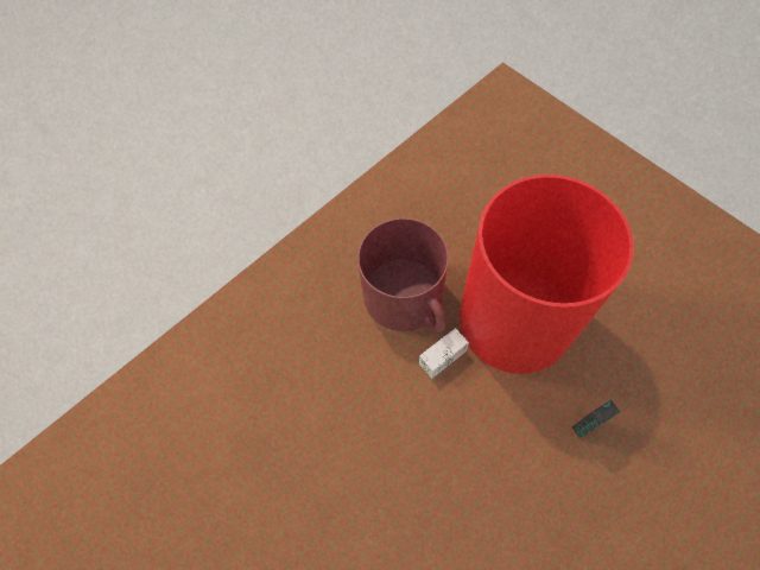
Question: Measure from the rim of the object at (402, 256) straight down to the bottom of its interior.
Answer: 3.7 in

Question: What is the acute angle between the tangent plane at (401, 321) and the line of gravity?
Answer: 0°

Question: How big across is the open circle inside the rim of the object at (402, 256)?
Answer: 3.7 in

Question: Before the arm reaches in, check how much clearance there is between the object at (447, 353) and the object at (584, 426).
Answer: 5.6 in

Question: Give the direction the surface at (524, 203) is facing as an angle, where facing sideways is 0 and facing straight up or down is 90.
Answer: 0°

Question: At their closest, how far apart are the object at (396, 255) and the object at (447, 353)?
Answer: 0.3 in

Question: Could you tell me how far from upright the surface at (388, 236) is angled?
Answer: 0°

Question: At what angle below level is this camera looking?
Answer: 64°

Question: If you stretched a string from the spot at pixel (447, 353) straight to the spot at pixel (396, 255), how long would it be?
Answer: 5.7 in

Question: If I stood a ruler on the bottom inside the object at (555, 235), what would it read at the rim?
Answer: 7.5 in

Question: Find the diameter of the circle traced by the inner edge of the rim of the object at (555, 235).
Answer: 5.1 in

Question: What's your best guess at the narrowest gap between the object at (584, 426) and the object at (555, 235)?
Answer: 2.7 in

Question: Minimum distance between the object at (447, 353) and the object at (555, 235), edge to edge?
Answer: 0.2 in

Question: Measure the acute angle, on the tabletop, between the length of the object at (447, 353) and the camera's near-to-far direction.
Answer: 56°

